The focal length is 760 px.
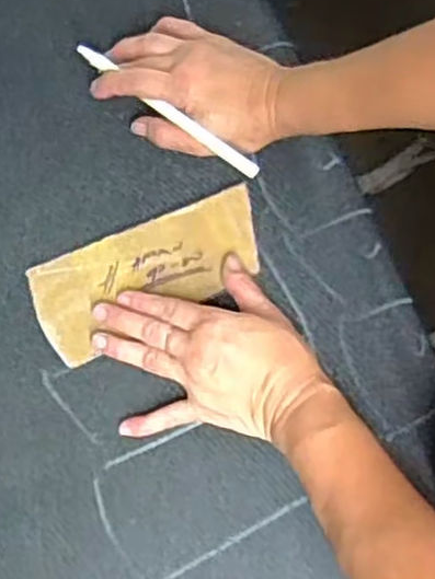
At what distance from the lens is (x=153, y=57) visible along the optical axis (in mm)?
531

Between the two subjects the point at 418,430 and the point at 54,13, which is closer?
the point at 418,430

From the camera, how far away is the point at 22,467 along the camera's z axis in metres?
0.49

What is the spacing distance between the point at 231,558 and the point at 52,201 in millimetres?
271

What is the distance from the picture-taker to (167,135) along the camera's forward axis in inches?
20.86

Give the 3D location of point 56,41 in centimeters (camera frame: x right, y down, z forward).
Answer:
(-12.0, -18.5, 56.5)

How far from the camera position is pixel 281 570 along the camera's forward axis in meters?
0.48

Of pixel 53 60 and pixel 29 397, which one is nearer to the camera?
pixel 29 397

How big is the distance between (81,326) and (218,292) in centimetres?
9.6

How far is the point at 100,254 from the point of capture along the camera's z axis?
0.52 meters

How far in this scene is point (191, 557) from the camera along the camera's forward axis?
1.562ft

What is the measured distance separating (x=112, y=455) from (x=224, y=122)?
235mm

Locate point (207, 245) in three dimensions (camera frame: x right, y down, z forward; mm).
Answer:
(-7, -30, 529)

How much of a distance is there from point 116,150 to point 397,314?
0.23 metres

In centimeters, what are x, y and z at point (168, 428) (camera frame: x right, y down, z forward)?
(-3.2, 9.0, 48.9)

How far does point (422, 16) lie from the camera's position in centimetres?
149.1

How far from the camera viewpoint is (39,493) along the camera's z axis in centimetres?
48.2

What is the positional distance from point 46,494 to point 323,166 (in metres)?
0.30

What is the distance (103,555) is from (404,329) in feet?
0.81

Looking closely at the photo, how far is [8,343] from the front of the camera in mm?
507

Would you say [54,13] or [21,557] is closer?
[21,557]
